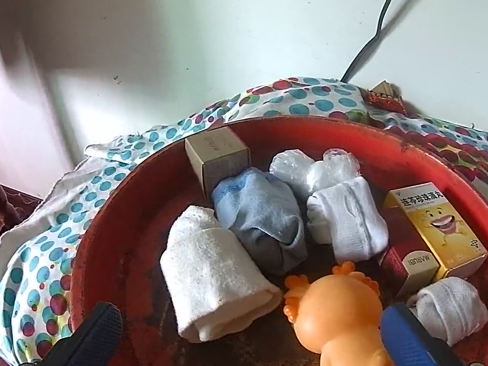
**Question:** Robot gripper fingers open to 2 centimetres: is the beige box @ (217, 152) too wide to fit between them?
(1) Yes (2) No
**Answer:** 1

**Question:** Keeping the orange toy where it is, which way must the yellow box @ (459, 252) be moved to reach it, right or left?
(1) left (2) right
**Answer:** 1

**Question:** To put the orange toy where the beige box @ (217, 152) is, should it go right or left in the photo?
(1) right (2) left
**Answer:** 2

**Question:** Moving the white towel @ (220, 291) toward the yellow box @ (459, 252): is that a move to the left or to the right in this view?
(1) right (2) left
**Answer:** 1

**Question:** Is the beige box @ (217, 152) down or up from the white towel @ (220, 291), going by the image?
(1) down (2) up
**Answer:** 2

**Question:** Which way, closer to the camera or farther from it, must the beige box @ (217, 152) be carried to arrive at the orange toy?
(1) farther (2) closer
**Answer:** 2

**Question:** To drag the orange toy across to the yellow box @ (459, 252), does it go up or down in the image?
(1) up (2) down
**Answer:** 1

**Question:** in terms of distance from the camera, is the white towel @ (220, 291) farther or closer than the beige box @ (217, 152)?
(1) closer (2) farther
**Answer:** 1

